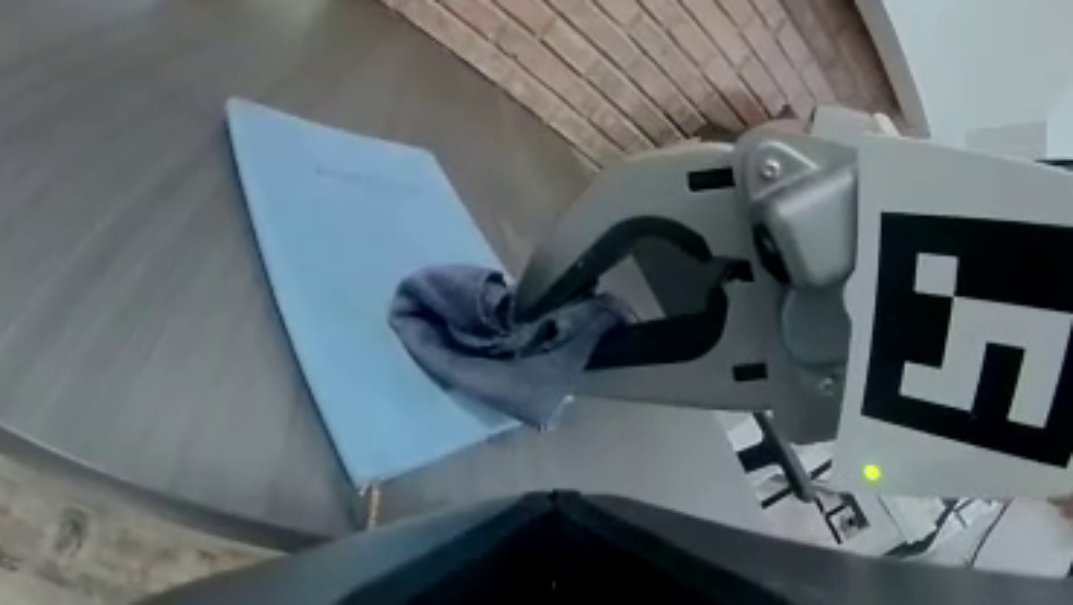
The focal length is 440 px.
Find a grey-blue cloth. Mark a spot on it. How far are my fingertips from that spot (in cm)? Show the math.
Where the fingertips would meet: at (574, 485), depth ≈ 11.0 cm
Grey-blue cloth: at (455, 318), depth ≈ 16.7 cm
Ahead = object depth - fingertip depth = 16.7 - 11.0 = 5.7 cm
Right of the fingertips ≈ -4.2 cm
Down from the fingertips ≈ -4.0 cm
Straight-line distance = √(ahead² + right² + down²) = √(5.7² + (-4.2)² + (-4.0)²) = 8.1 cm
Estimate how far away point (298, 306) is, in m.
0.154
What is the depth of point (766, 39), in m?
0.812
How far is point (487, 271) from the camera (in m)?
0.165
